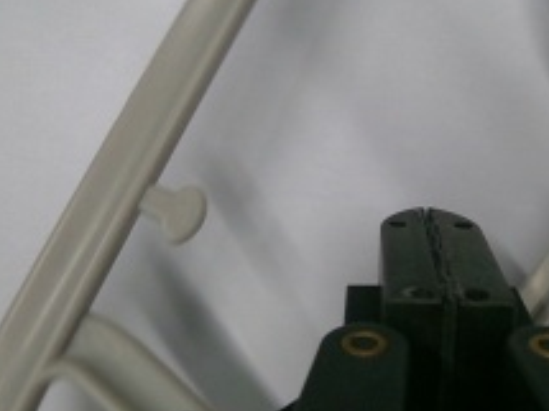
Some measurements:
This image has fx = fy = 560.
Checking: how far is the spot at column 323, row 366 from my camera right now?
approx. 6.5 cm
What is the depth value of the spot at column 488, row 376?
approx. 7.2 cm
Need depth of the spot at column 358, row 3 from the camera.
approx. 13.7 cm
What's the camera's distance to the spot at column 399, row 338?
approx. 6.9 cm
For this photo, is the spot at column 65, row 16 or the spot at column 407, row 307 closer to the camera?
the spot at column 407, row 307
